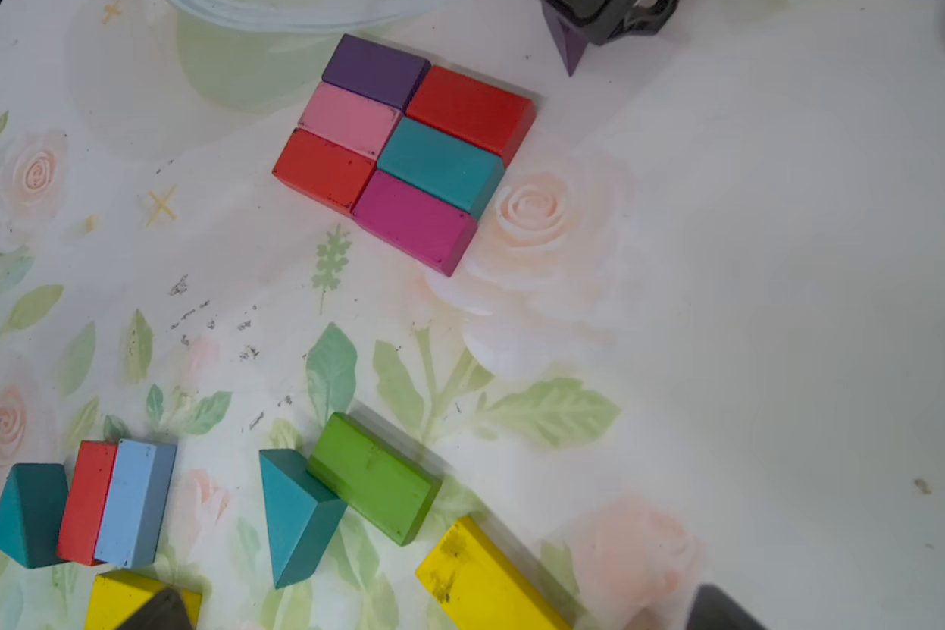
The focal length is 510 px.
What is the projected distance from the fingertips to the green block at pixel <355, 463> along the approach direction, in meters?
0.120 m.
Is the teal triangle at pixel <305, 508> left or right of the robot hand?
I'm going with left.
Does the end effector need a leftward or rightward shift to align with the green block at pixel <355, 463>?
I'd say left.
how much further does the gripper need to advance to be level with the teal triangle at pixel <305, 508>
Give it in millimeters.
101 mm or so.
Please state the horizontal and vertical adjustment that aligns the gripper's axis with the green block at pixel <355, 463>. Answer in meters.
Aligning the claw with the green block at pixel <355, 463> in the gripper's own frame takes 0.039 m to the left and 0.074 m down.
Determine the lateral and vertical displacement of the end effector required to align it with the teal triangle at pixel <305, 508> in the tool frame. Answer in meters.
The gripper should go 0.058 m to the left and 0.080 m down.
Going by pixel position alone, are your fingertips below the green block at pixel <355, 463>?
Yes.
